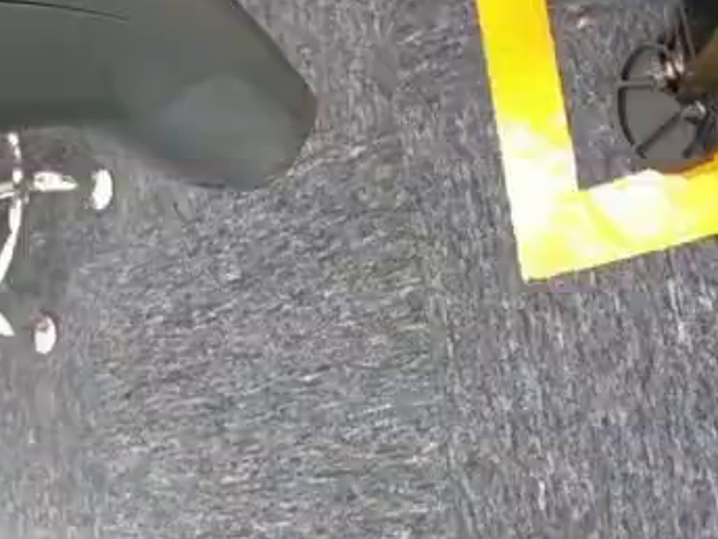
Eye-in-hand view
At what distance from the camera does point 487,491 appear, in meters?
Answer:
Approximately 0.77 meters
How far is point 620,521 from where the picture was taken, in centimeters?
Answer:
Approximately 70 centimeters
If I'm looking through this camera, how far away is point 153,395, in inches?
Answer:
Approximately 41 inches
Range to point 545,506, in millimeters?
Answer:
Approximately 738 millimeters
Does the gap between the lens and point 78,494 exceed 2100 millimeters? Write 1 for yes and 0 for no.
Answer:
0
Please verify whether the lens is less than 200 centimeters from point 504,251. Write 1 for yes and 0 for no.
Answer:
1
